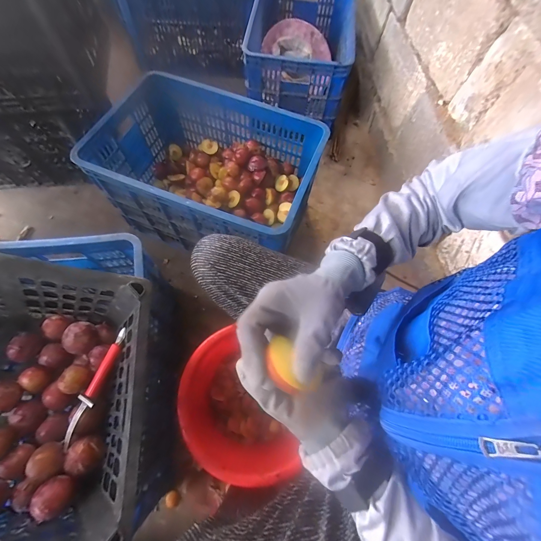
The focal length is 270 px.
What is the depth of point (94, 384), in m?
0.47
